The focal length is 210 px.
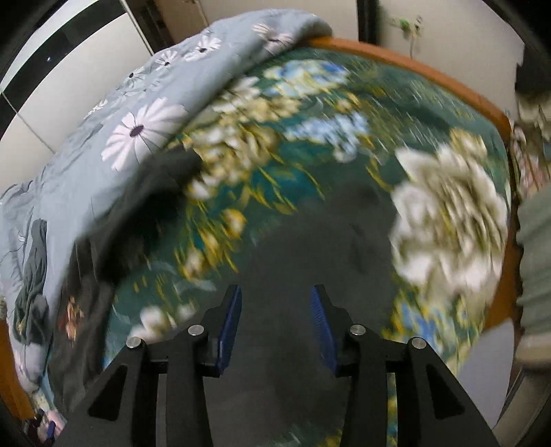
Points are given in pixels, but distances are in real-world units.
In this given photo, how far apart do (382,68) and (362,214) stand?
0.42 m

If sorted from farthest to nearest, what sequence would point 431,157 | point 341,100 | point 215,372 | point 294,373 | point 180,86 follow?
point 180,86, point 341,100, point 431,157, point 294,373, point 215,372

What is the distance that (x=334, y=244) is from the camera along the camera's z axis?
218 millimetres

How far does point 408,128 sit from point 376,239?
0.694 feet

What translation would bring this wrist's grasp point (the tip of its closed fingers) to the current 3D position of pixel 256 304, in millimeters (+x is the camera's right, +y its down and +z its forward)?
(-21, 36, 81)

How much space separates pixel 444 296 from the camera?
0.17m

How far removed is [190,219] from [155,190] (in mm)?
65

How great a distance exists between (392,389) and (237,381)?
16.4 cm

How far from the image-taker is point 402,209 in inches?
8.46

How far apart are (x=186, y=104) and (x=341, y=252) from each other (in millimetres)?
399

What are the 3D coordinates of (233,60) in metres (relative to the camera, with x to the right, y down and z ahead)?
(-0.095, -0.404, 0.356)

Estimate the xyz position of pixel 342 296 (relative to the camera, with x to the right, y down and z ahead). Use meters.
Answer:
(0.067, 0.062, 0.196)

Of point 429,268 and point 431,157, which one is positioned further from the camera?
point 431,157

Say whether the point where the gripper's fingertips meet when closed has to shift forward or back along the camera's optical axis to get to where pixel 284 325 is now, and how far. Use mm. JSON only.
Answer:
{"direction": "forward", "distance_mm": 67}

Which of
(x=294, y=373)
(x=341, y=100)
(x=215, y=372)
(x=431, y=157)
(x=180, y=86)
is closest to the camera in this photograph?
(x=215, y=372)

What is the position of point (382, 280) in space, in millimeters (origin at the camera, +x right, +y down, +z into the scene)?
(110, 47, 193)

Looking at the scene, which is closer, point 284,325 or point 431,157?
point 284,325

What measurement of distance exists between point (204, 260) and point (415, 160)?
311 mm

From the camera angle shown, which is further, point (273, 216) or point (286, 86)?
point (286, 86)

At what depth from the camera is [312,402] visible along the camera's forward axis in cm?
15.8

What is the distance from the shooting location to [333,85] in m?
0.33

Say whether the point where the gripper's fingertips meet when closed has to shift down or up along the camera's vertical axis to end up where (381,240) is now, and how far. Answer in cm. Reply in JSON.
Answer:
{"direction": "up", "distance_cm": 3.1}

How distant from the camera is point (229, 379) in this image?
18.3cm

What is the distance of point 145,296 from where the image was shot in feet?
0.79

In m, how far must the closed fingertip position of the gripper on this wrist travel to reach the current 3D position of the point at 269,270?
0.09

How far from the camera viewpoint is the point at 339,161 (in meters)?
0.26

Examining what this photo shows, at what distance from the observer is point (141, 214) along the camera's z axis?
256mm
